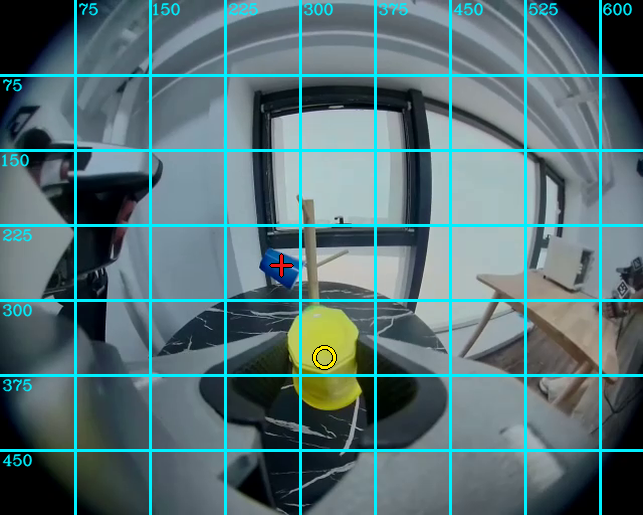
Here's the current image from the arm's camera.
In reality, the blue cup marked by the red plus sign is 0.052 meters wide.
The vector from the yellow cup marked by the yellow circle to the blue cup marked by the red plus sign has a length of 0.209 meters.
